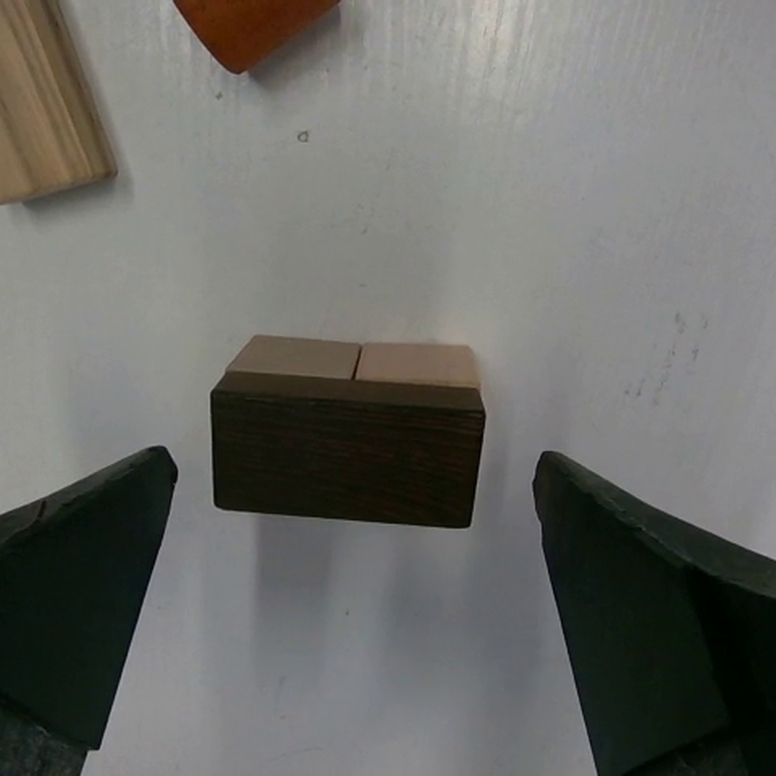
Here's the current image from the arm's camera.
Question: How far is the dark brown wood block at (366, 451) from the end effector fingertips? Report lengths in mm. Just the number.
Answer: 10

